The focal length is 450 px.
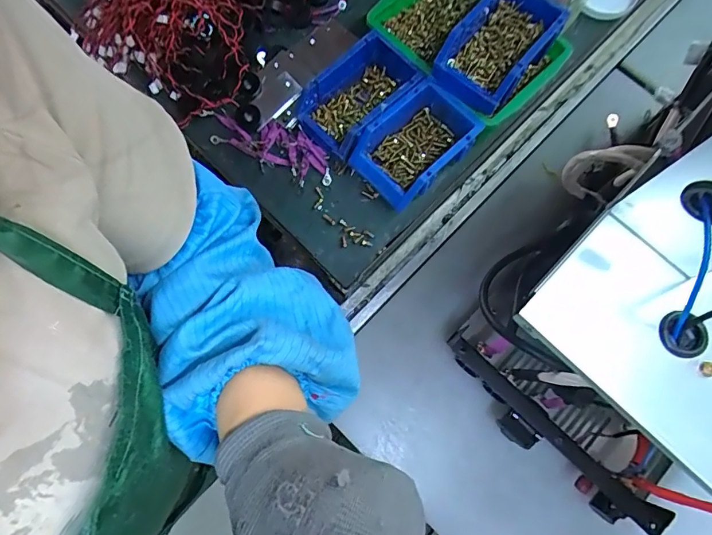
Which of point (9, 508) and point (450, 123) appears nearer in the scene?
point (9, 508)

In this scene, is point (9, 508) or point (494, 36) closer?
point (9, 508)

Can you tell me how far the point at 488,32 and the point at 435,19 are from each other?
0.128m

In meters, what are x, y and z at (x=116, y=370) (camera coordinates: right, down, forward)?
(-0.113, 0.048, 0.213)

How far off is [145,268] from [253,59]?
52.4cm

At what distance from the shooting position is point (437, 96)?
2.069 ft

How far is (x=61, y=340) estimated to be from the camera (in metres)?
0.192

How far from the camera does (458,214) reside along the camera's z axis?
2.229ft

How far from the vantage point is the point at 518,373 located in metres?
0.523

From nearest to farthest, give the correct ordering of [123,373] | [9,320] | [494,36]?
[9,320]
[123,373]
[494,36]

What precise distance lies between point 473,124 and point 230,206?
418mm

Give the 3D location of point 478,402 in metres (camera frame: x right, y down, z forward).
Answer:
(0.163, 0.178, 0.601)

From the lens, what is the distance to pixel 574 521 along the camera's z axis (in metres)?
0.566

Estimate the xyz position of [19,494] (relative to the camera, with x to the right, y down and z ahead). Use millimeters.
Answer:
(-140, 94, 188)

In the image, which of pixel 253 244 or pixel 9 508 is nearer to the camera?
pixel 9 508

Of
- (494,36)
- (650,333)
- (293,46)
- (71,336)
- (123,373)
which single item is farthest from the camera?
(293,46)

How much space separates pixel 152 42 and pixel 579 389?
693mm

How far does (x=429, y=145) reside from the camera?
657 millimetres

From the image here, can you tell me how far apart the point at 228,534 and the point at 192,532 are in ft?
0.148

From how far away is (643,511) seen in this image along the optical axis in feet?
1.625

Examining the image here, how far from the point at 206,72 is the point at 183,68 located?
34 millimetres

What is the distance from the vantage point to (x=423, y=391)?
2.080ft

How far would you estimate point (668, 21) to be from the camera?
796 millimetres
